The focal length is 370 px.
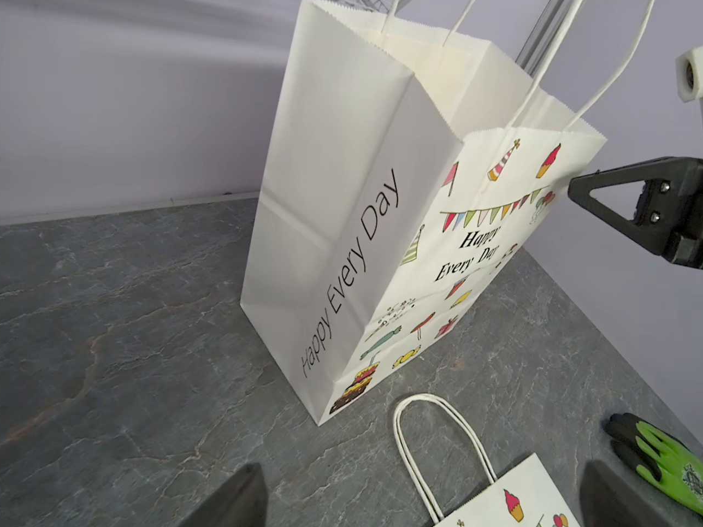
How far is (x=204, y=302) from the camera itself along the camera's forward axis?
0.385 metres

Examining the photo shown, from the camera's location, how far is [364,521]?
0.296 meters

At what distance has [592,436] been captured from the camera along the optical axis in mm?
411

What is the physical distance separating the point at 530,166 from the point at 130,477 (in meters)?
0.335

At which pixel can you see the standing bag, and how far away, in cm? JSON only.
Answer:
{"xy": [342, 207], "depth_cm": 24.7}

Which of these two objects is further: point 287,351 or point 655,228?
point 287,351

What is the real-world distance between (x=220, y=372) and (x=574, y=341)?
48.8 cm

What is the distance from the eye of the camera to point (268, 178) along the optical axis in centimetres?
28.6

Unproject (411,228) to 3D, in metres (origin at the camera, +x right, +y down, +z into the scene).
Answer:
(0.034, -0.018, 0.202)

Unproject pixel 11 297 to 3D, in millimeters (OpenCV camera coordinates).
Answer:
(-262, 26, 343)

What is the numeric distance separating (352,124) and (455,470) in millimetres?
308

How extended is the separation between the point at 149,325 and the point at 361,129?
0.259 m

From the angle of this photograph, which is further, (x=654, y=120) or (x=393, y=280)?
(x=654, y=120)

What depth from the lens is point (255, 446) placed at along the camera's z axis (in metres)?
0.313

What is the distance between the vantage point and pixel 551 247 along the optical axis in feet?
2.025

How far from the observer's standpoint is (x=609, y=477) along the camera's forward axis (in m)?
0.074

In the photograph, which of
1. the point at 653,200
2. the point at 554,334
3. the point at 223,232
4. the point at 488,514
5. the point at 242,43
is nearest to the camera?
the point at 653,200

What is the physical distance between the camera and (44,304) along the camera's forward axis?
346 millimetres
